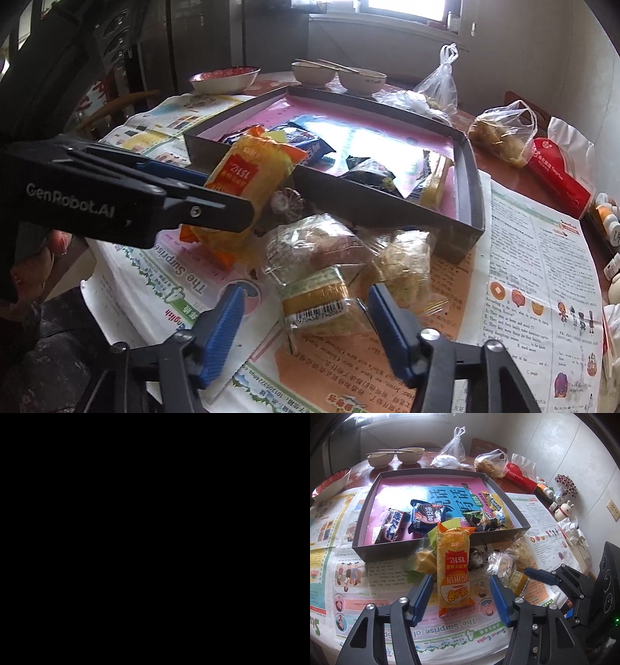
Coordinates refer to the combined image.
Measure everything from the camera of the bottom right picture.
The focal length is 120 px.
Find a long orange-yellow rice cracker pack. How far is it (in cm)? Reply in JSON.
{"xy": [453, 568], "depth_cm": 11.8}
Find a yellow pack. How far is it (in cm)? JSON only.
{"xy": [496, 506], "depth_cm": 22.7}
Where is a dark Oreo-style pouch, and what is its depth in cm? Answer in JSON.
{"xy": [426, 515], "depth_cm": 16.3}
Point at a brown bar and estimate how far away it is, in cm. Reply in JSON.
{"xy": [391, 527], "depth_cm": 14.4}
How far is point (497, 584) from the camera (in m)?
0.099
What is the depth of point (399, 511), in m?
0.165
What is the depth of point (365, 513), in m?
0.145
